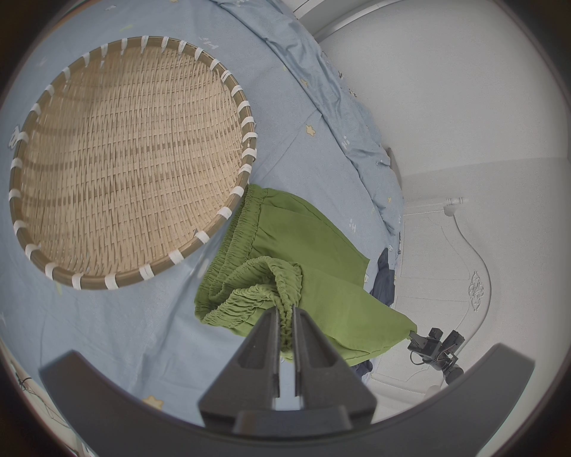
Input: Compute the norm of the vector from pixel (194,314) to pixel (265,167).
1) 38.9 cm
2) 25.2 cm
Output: 2)
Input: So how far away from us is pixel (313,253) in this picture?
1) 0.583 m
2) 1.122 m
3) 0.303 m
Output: 3)
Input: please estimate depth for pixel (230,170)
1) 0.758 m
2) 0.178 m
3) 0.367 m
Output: 2)
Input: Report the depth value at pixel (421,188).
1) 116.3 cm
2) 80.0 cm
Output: 1)
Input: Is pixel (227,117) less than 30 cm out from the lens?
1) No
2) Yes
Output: 2)
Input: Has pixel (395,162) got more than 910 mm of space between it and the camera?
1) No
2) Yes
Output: 2)
